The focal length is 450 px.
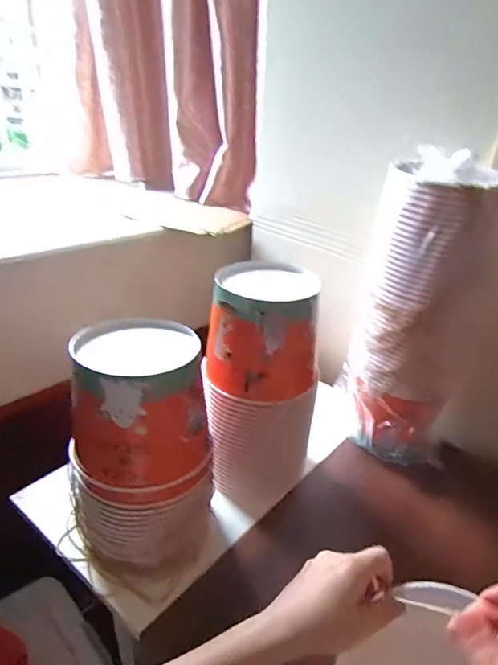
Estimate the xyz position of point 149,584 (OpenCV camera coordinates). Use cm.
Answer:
(-12.3, 31.4, 52.5)

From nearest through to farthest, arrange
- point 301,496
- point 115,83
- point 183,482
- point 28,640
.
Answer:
point 183,482 → point 301,496 → point 28,640 → point 115,83

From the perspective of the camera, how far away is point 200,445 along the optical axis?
494 mm

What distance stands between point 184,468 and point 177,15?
1.166m

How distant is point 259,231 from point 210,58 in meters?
0.479

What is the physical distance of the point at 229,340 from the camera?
55.5cm

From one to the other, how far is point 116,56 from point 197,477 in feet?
4.228

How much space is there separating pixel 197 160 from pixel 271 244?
0.389 meters

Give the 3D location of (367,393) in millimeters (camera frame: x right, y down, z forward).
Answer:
(190, 100, 701)

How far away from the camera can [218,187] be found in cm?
123.3

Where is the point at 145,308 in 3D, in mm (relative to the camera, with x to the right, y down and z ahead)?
(-249, -52, 1098)

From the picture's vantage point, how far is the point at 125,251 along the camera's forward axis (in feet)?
3.194

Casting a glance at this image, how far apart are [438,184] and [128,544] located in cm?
55.9

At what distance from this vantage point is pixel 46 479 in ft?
2.146

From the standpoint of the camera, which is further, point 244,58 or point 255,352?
point 244,58

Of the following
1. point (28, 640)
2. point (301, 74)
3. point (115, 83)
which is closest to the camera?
point (301, 74)

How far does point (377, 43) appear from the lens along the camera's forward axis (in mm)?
859

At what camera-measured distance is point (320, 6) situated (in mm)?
851

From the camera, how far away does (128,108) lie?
1.394 metres

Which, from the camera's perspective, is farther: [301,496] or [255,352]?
[301,496]

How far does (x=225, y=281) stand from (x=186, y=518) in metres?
0.300

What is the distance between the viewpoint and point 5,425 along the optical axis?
862 millimetres
